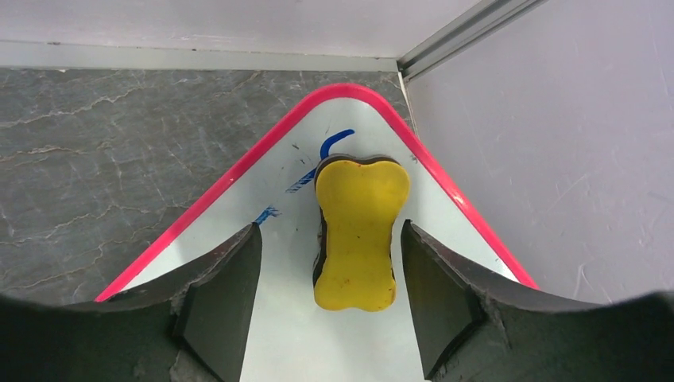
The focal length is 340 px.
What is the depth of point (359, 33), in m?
0.387
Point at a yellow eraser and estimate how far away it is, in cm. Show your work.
Pixel: (358, 231)
Edge pixels: (359, 308), (363, 159)
Size in the image = √((363 - 359)² + (308 - 159)²) = 149 px
Physical size ≈ 6.4 cm
Depth = focal length · physical size / size in the image = 340 · 6.4 / 149 = 14.6 cm
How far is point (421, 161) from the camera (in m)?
0.152
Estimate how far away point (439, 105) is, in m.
0.479
